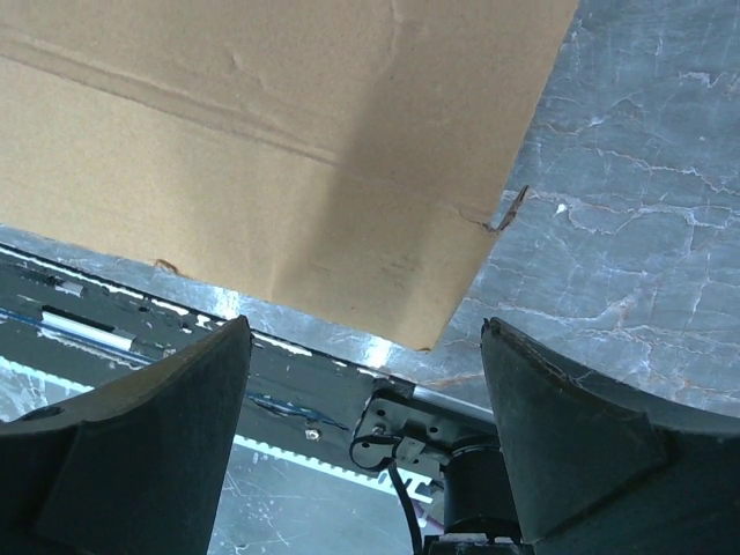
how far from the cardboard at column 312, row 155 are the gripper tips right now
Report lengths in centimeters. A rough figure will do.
About 6 centimeters from the cardboard at column 312, row 155.
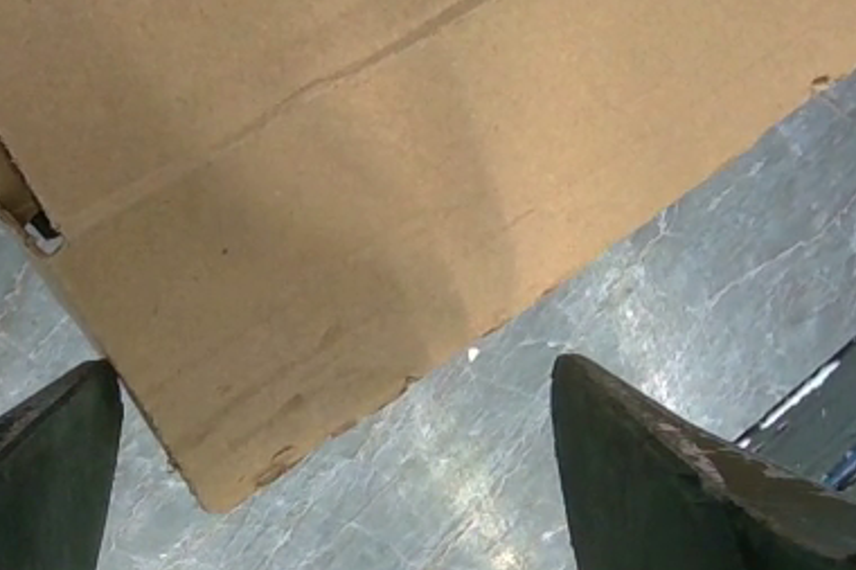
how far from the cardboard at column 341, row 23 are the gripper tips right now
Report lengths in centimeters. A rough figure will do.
About 6 centimeters from the cardboard at column 341, row 23.
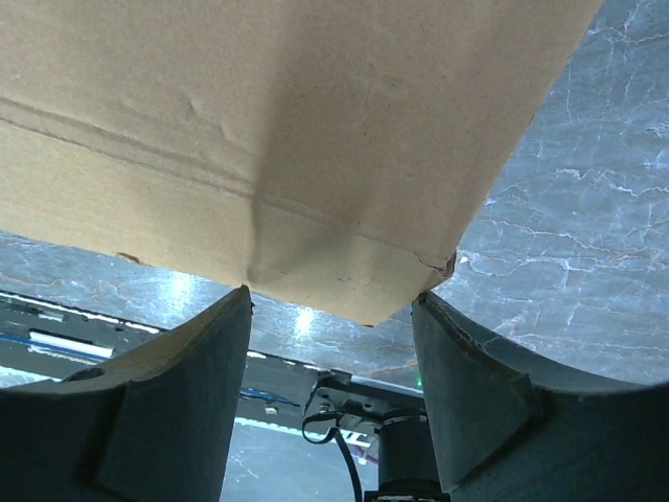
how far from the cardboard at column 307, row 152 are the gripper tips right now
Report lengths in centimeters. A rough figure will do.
About 6 centimeters from the cardboard at column 307, row 152.
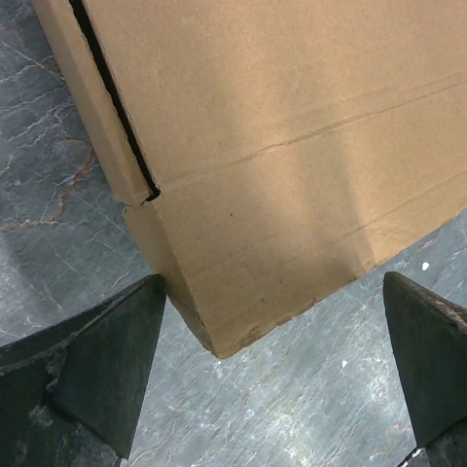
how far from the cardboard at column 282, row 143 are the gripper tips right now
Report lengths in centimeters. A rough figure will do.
About 5 centimeters from the cardboard at column 282, row 143.
